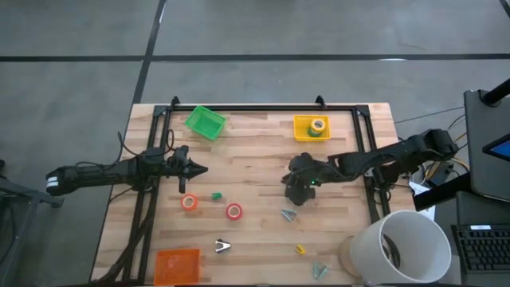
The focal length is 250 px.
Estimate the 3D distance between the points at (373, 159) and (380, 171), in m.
0.22
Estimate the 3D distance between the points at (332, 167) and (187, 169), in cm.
49.7
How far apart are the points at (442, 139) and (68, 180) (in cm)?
110.4
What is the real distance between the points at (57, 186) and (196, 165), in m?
0.43
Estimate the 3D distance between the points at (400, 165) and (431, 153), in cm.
16.7
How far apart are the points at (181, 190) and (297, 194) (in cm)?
39.1
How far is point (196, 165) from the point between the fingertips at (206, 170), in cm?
4.3
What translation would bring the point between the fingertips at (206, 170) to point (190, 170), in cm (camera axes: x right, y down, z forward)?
-4.8, -0.5, -4.9
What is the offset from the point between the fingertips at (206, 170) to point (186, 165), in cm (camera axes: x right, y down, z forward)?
-6.9, -2.0, -2.0
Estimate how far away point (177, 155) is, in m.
0.86
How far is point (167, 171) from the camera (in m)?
0.89
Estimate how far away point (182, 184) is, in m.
0.85
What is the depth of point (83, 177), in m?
0.81
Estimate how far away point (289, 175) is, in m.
0.89
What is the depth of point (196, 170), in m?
0.93
